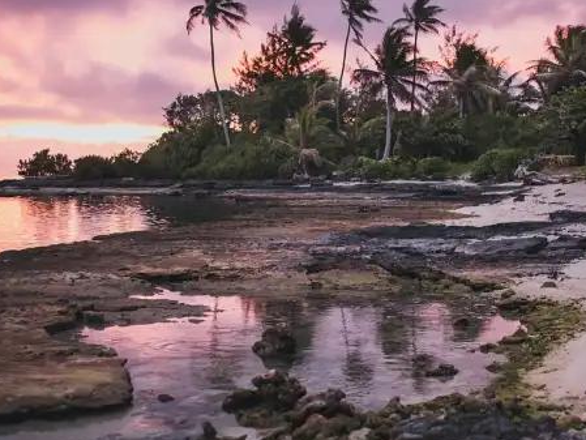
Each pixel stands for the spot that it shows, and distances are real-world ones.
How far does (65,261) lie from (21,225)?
537 inches

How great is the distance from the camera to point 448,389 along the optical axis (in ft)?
21.6

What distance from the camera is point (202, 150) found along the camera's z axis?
6725cm

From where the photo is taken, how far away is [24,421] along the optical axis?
5941mm

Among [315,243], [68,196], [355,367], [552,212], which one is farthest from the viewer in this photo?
[68,196]

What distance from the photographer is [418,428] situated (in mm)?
4992

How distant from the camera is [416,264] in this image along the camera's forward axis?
1406 centimetres

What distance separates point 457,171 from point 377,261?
122 feet

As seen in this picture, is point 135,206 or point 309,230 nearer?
point 309,230

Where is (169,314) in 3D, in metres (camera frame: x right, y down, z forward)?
(-1.67, 1.27, 10.31)

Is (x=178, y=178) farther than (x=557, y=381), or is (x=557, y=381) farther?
(x=178, y=178)

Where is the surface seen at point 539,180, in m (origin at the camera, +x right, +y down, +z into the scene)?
(12.10, -1.93, 36.26)

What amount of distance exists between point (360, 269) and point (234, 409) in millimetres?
7917

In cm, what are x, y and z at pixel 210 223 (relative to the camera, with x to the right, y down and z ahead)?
(-285, 14, 2656)

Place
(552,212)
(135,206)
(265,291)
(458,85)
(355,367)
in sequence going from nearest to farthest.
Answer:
(355,367) → (265,291) → (552,212) → (135,206) → (458,85)

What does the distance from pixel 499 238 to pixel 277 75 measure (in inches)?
2335

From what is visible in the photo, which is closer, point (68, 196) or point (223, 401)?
point (223, 401)

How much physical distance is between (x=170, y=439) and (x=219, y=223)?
68.9 feet

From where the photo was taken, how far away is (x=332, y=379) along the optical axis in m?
7.11

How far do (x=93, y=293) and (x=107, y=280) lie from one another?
4.91 ft

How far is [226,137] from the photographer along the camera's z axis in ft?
213

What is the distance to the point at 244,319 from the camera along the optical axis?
397 inches

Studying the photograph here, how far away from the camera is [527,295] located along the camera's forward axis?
10293 millimetres
